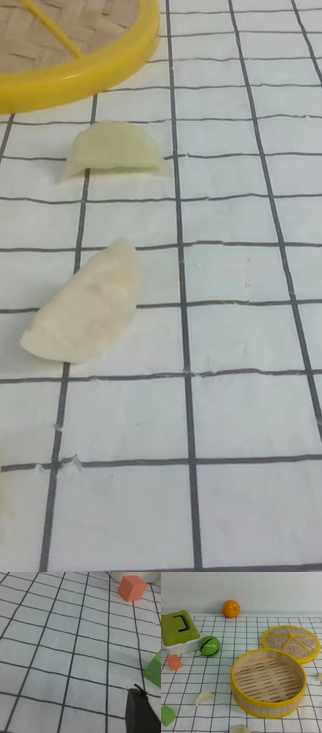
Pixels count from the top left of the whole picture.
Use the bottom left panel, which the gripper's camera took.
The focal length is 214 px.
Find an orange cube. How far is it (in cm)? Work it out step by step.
Position in the image: (132, 588)
Opposite edges: (125, 601), (137, 576)
Apparent size = sqrt((137 - 125)^2 + (601 - 576)^2) = 28 px
Real size: about 5.4 cm
Depth = focal length * real size / apparent size = 214 * 5.4 / 28 = 41.3 cm
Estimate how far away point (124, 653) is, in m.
0.310
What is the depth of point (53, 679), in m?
0.250
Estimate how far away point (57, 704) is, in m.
0.228
